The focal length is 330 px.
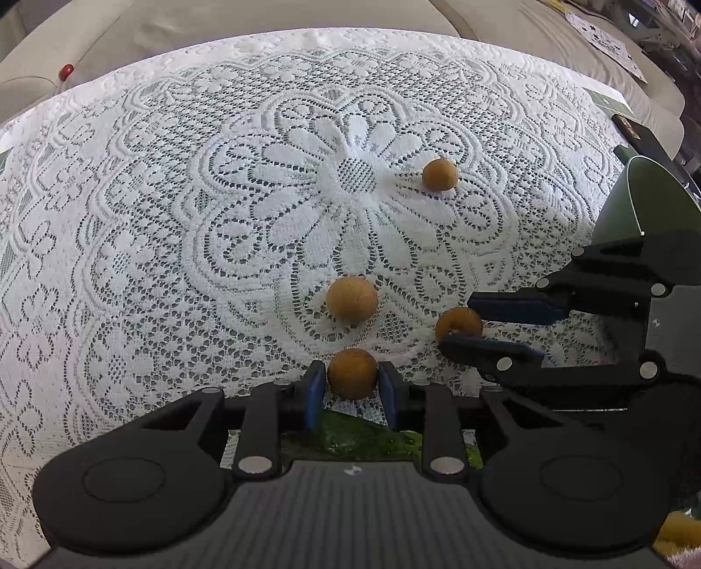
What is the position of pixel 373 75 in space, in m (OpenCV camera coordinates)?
(0.023, -0.226, 0.285)

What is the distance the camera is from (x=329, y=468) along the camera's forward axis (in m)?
0.061

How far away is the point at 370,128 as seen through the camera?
0.252 meters

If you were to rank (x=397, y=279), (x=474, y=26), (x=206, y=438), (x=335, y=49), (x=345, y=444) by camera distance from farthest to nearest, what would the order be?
(x=474, y=26), (x=335, y=49), (x=397, y=279), (x=345, y=444), (x=206, y=438)

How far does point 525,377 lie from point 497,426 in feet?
0.158

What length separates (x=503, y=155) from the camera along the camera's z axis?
256 mm

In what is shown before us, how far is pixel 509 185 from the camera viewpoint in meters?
0.244

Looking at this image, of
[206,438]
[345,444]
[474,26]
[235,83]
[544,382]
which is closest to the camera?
[206,438]

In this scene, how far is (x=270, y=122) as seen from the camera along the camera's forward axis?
0.801 feet

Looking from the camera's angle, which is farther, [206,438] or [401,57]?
[401,57]

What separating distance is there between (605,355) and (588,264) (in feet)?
0.394

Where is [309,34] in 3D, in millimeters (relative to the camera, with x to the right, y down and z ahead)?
(-55, -329, 318)

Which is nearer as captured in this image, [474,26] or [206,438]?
[206,438]

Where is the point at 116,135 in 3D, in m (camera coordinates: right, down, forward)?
(-0.231, -0.154, 0.231)

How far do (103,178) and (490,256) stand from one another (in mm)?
322

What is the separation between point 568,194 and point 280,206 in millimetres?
261

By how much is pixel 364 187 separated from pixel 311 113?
0.318 ft

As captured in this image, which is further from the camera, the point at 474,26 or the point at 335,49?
the point at 474,26

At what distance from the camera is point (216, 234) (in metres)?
0.200

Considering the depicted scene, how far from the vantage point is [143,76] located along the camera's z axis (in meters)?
0.272

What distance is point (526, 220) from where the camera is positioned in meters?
0.232

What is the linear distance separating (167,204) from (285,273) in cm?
10.8

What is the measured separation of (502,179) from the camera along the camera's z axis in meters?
0.245
